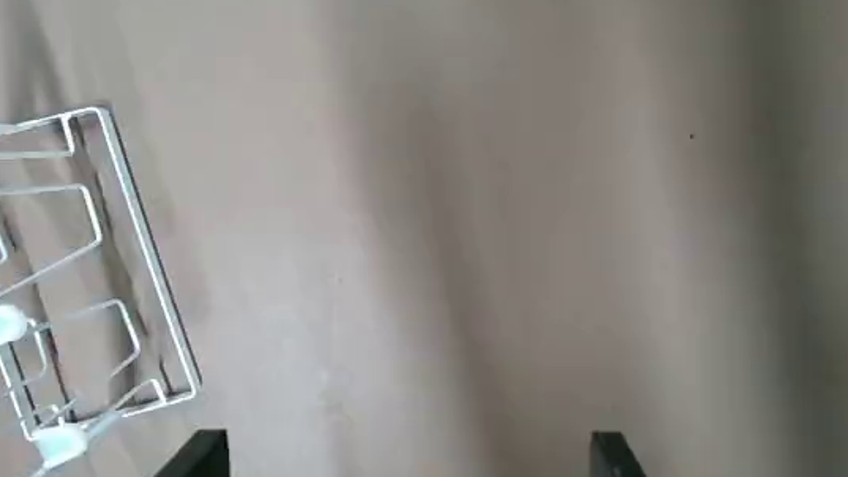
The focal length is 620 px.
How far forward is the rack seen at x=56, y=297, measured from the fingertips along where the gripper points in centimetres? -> Roughly 30.0 cm.
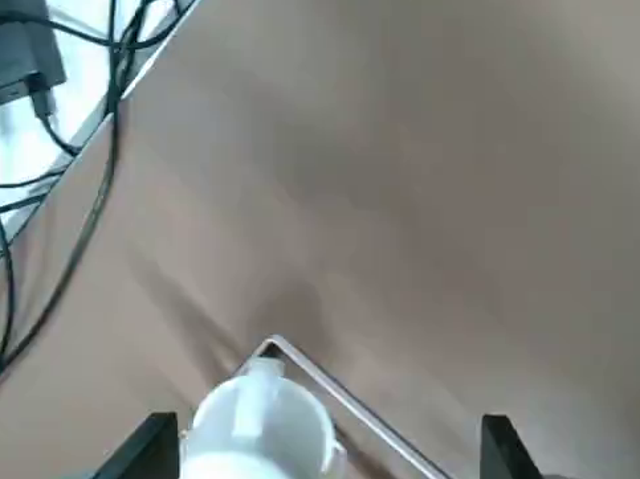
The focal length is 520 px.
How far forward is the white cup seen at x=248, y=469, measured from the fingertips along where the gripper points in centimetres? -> Roughly 4.9 cm.
